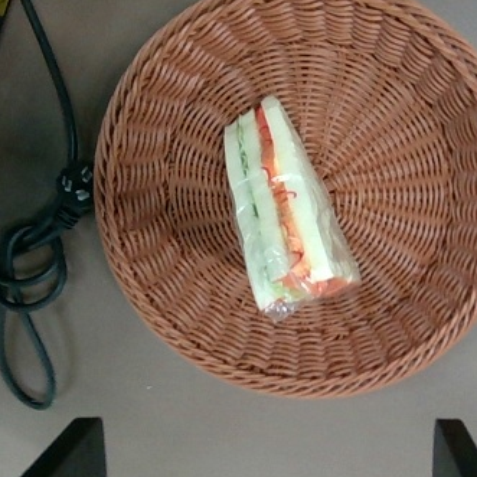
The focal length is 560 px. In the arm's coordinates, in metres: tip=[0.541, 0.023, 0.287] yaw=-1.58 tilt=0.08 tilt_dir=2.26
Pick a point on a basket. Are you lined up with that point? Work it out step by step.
Basket: at (399, 110)
Spot straight below the gripper: (309, 278)
Gap right in the picture ≈ 0.058 m
Gap up in the picture ≈ 0.094 m
Picture right, in the arm's axes = (cos(yaw), sin(yaw)) = (cos(-1.58), sin(-1.58)) = (-0.009, -1.000)
Picture up, in the arm's axes = (-sin(yaw), cos(yaw)) = (1.000, -0.009)
Move = gap right × picture right + gap up × picture up = 0.058 × (-0.009, -1.000) + 0.094 × (1.000, -0.009) = (0.093, -0.059) m
Goal = tip + move = (0.541, 0.023) + (0.093, -0.059) = (0.634, -0.036) m
Distance to move = √(0.093² + (-0.059)²) = 0.110 m
Lined up (within 0.02 m)? 0.110 ≥ 0.02, so no
